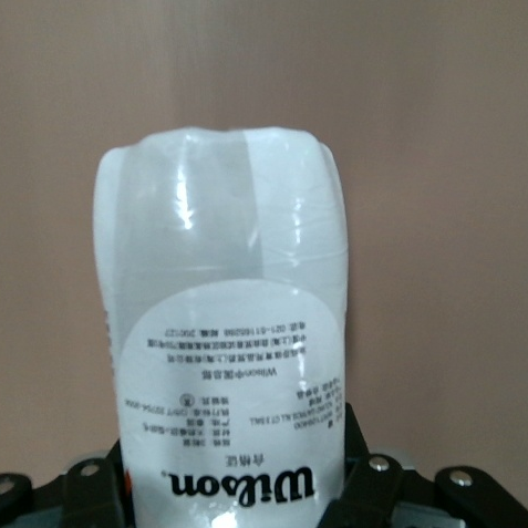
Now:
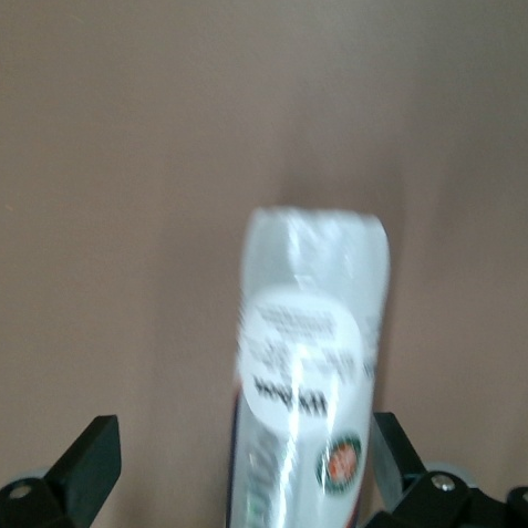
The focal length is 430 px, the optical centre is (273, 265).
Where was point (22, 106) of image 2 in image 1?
out of view
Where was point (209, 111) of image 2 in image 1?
[80, 362]
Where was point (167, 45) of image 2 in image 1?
[15, 317]
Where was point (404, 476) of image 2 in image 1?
on the gripper
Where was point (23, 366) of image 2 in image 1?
out of view
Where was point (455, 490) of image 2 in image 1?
on the gripper
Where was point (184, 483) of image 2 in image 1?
out of view
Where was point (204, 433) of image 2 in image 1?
out of view
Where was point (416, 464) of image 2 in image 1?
on the gripper
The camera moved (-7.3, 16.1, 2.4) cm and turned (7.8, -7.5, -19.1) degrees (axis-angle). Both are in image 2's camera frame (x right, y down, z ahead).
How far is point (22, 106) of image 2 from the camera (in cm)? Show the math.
Match in image 1: out of view, so can't triangulate
Depth ≈ 29.0 cm
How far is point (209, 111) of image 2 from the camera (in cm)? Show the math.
Match in image 1: (80, 362)
Lens distortion: small
With the camera's turn undone = (80, 362) rotated by (-7.8, 7.5, 19.1) degrees = (109, 359)
Shift in y = 359 − 111 = 248 px
Pixels from centre = 359 − 265 = 94 px
Depth = (focal length × move down − pixels from centre × move ahead) ÷ shift = (430 × 16.1 − 94 × 2.4) ÷ 248 = (6923 − 225.6) ÷ 248 = 6697.4 ÷ 248 = 27.0 cm
